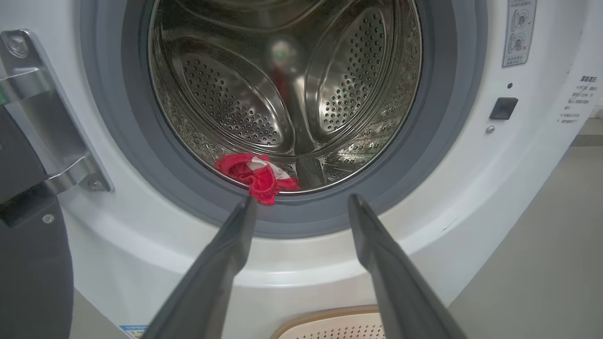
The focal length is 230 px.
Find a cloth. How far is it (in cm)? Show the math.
Position in the image: (248, 167)
Endpoints: (249, 187), (269, 160)
Size in pixels = √((269 − 249)² + (187 − 160)²) = 34 px
Actual size ≈ 5.0 cm
Distance from the camera = focal length × actual size / size in pixels = 230 × 5.0 / 34 = 33.8 cm
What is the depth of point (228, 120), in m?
0.57
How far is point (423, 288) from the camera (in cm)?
6.0
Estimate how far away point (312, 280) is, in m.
0.33
